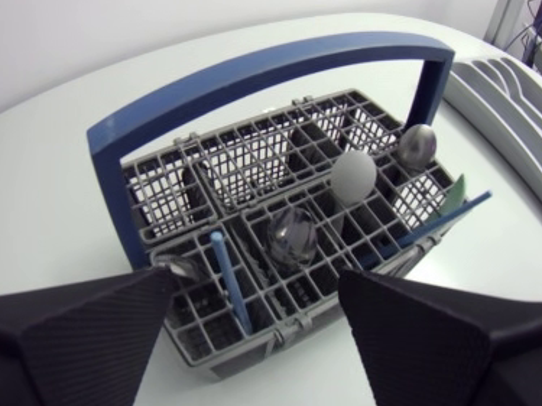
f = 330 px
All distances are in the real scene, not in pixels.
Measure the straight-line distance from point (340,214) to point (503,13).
Approximately 913mm
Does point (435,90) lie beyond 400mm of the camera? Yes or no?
No
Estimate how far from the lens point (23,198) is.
Approximately 328mm
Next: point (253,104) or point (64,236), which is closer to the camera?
Point (64,236)
